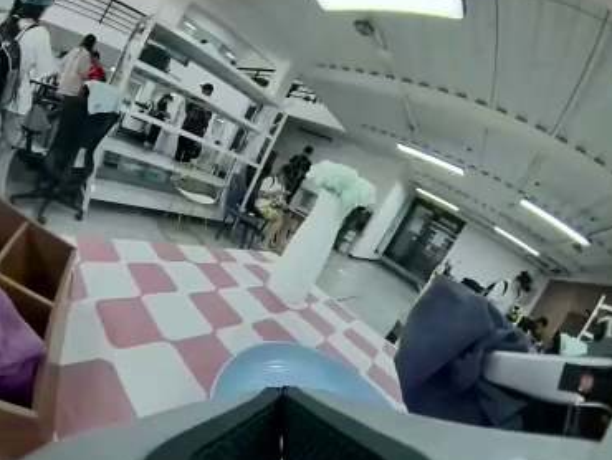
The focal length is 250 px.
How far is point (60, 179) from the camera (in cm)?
144.3
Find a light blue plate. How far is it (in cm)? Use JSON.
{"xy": [268, 364], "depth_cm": 30.0}
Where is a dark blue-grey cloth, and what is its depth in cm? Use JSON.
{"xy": [452, 326], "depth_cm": 16.6}
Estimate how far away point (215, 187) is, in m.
3.022
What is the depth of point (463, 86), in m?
2.007
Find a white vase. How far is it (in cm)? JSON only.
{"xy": [301, 262], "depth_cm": 50.6}
